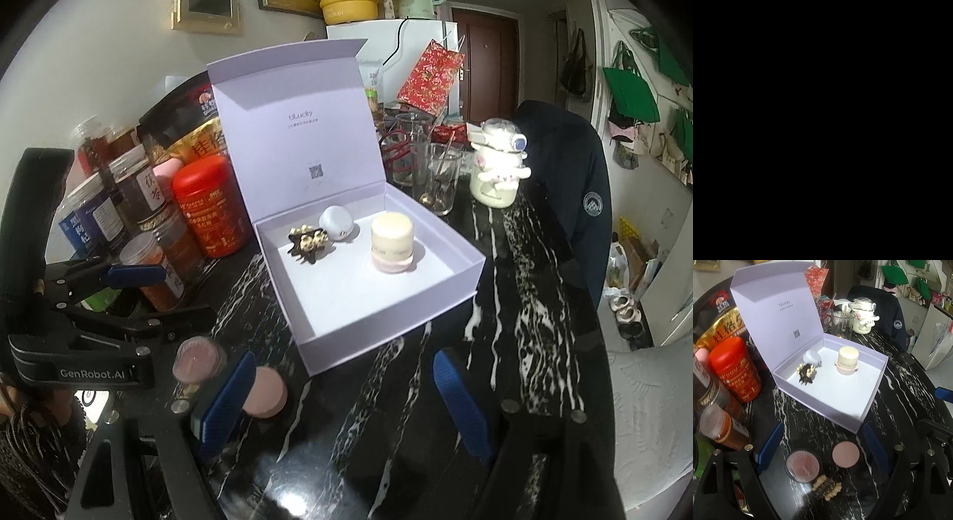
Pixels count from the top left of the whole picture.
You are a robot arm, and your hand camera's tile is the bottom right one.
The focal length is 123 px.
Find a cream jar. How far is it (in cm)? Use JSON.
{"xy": [847, 360], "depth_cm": 29.5}
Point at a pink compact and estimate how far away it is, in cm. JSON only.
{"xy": [802, 466], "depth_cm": 16.8}
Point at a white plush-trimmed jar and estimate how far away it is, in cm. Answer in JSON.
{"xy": [863, 316], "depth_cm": 41.4}
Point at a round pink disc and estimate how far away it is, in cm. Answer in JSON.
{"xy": [845, 455], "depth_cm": 19.6}
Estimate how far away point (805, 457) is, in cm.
17.7
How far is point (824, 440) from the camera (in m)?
0.23
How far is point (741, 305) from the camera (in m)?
0.16
